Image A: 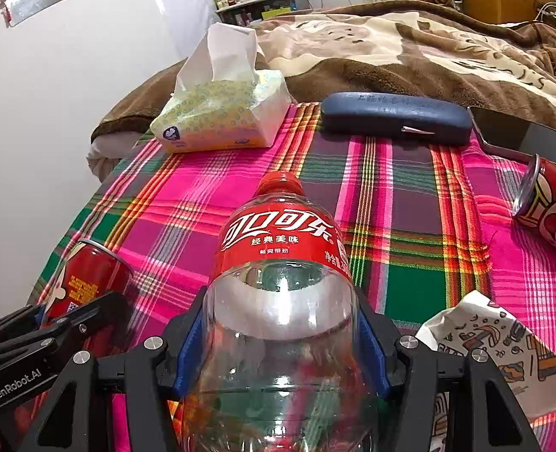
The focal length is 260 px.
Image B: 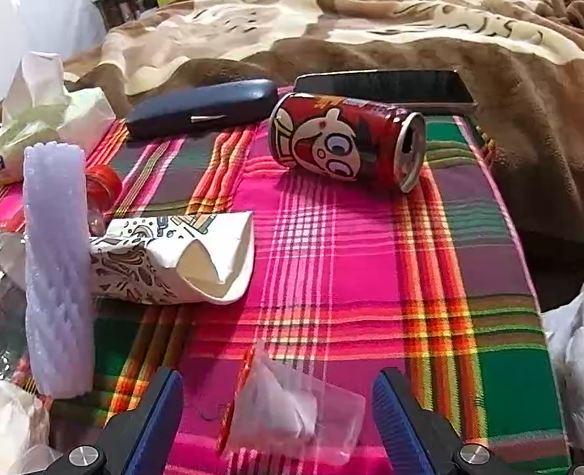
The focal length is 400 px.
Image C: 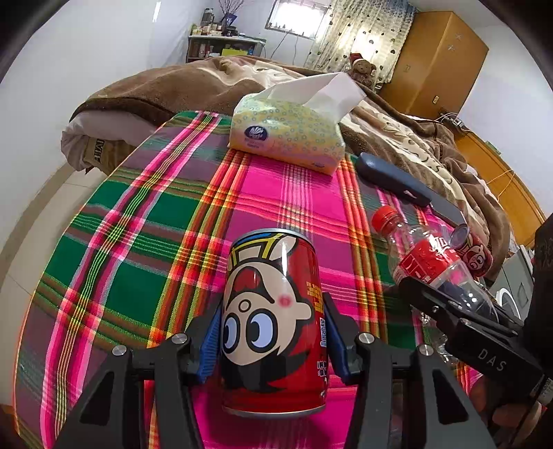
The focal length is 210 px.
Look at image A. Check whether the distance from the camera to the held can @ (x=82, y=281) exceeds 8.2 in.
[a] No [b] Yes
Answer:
a
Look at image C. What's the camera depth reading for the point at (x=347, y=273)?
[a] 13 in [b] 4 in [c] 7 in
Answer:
c
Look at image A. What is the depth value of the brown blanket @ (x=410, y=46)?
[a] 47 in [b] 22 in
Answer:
b
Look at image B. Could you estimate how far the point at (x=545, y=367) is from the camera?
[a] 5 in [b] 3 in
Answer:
a
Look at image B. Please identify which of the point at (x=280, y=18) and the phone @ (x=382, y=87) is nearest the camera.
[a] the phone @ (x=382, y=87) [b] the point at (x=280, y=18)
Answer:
a
